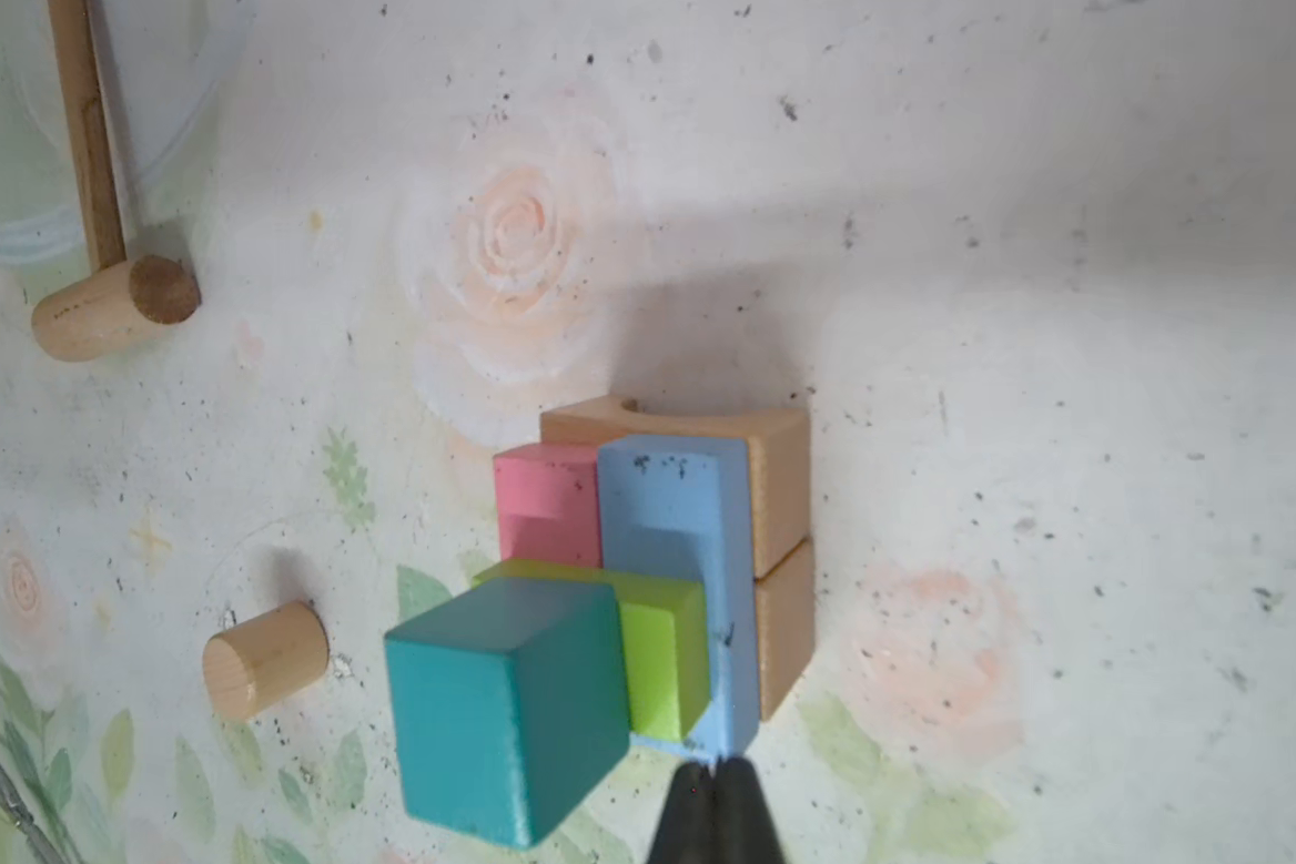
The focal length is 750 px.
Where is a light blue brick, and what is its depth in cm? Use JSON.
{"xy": [671, 537], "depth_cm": 14.8}
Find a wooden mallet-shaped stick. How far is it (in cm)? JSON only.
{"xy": [89, 133], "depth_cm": 28.9}
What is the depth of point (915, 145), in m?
0.161
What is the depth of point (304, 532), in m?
0.277
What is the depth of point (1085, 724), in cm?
16.0
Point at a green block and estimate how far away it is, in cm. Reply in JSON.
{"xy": [665, 651], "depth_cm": 13.7}
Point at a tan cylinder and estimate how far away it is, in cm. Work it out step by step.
Pixel: (264, 661)
Edge pixels: (246, 620), (284, 699)
Apparent size = sqrt((284 - 246)^2 + (699 - 620)^2) = 88 px
Actual size: about 2.9 cm
Depth = focal length * actual size / apparent size = 750 * 2.9 / 88 = 24.7 cm
